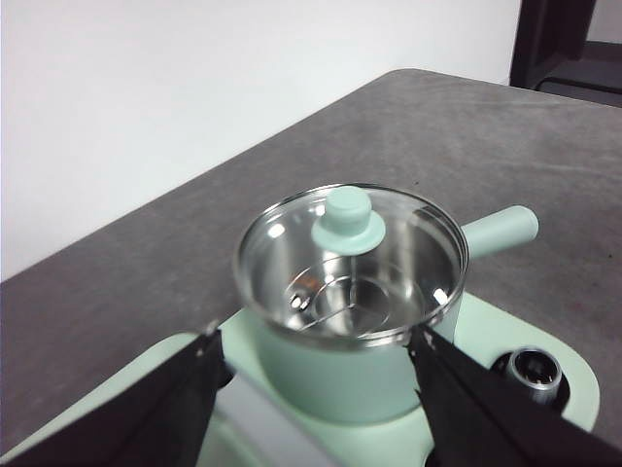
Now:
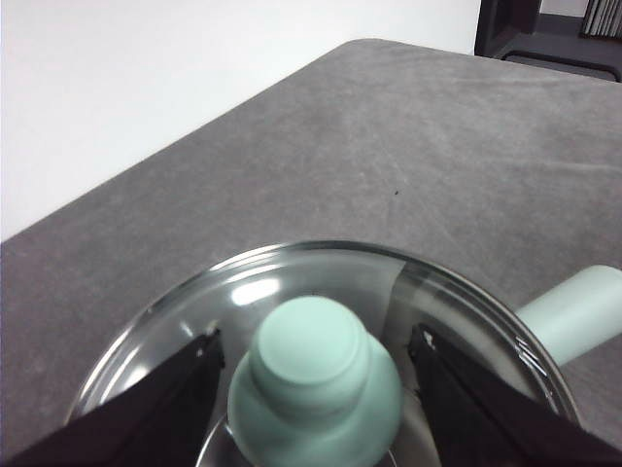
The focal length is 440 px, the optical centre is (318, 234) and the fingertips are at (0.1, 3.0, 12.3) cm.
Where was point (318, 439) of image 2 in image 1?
[349, 238]
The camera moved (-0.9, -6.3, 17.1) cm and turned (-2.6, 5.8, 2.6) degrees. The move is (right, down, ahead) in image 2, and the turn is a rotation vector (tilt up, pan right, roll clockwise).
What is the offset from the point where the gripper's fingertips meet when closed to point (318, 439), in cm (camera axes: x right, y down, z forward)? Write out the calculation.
Match in image 1: (349, 238)
Lens distortion: small
Corrected for the turn = (349, 238) rotated by (2.6, -5.8, -2.6) degrees = (304, 218)
Shift in y = 218 - 439 = -221 px
Pixels from centre = 218 - 234 = -16 px
Depth = (focal length * move down - pixels from centre * move ahead) / shift = (440 * (-6.3) - (-16) * 17.1) / (-221) = (-2772 - (-273.6)) / (-221) = -2498.4 / (-221) = 11.3 cm
Right of the camera = (x - centre x) * depth / focal length = (318 - 318) * 11.3 / 440 = 0.0 cm
Down from the camera = (y - centre y) * depth / focal length = (439 - 234) * 11.3 / 440 = 5.3 cm
From the fingertips = (right, down, depth) - fingertips = (0.0, 5.3, 11.3) - (0.1, 3.0, 12.3) = (-0.1, 2.3, -1.0) cm
Would closing now pinch that exact spot? maybe
